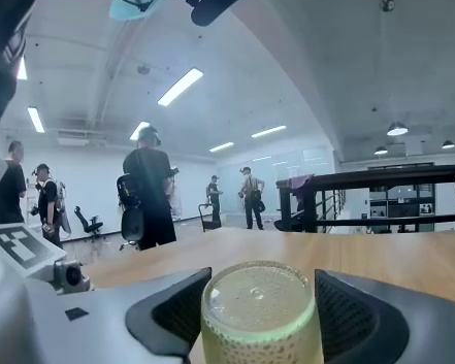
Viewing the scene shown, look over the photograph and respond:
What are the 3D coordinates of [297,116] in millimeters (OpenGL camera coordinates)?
(2151, 2174, -4477)

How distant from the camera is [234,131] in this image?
18.845 ft

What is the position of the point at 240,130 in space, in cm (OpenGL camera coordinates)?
(45.3, 191.2, -567.4)

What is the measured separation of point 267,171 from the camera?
567.6cm

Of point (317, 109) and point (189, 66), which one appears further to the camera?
point (189, 66)

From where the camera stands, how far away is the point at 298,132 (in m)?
5.085

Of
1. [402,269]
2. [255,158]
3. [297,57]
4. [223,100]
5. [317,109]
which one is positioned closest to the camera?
[402,269]

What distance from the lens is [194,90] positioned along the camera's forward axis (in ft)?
12.351

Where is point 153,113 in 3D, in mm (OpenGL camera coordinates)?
(-2317, 2103, -4588)

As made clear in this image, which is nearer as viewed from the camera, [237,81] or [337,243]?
[337,243]

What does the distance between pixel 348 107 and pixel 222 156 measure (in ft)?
16.827

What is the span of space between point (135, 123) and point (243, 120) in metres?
3.592

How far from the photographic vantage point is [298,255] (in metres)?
0.412

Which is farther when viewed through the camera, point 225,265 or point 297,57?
point 297,57

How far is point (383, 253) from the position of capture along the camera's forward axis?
0.273 m

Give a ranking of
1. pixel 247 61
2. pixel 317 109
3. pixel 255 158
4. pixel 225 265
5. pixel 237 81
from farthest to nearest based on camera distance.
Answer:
pixel 255 158 > pixel 237 81 > pixel 247 61 > pixel 317 109 > pixel 225 265

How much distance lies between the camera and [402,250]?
240 mm

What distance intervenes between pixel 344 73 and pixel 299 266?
3811 mm

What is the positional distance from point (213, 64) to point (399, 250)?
12.881 feet

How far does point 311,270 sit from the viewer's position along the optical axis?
0.305 metres

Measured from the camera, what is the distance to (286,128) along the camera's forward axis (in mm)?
5083

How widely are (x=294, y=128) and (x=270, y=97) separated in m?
1.734

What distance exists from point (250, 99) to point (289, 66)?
2.965 metres
